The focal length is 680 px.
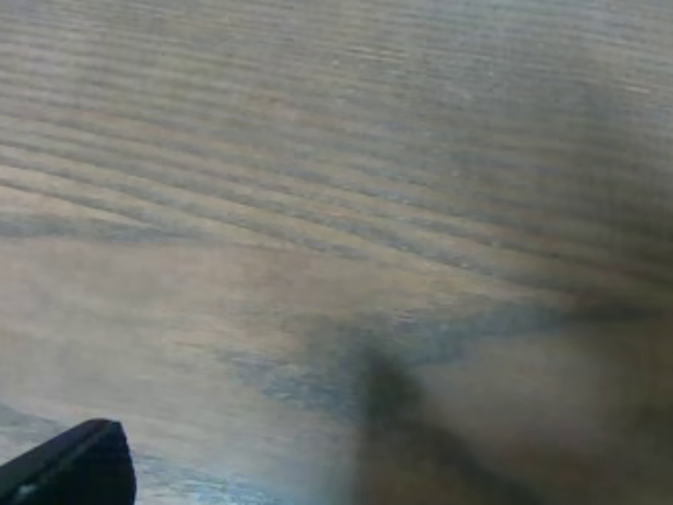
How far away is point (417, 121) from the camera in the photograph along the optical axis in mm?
226

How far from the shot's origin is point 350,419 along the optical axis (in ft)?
0.631

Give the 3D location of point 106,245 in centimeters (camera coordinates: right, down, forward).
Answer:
(-7.2, -0.3, 22.7)

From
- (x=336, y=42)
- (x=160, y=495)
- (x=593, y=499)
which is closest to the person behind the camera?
(x=593, y=499)

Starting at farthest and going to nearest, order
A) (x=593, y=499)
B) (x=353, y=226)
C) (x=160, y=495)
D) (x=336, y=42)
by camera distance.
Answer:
(x=336, y=42), (x=353, y=226), (x=160, y=495), (x=593, y=499)

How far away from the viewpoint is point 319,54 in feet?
0.800

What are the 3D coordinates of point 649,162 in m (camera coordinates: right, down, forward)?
(0.102, -0.029, 0.206)

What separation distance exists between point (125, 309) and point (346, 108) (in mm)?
96

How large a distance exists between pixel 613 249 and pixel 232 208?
0.122 metres

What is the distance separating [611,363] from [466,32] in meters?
0.128

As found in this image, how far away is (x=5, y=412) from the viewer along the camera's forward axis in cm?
21.1

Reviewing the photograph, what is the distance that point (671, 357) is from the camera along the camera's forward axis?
182 mm

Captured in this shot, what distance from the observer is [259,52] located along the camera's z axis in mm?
248

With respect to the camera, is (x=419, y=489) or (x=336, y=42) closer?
(x=419, y=489)

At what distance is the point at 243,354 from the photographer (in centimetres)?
20.5

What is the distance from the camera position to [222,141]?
23.5cm

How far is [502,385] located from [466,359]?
0.49 inches

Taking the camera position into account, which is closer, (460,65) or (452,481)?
(452,481)

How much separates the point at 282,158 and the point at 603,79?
114mm

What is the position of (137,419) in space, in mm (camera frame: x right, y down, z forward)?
(-55, 47, 203)

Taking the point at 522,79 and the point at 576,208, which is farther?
the point at 522,79

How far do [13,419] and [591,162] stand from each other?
19.1cm

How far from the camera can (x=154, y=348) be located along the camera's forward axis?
21.1 centimetres
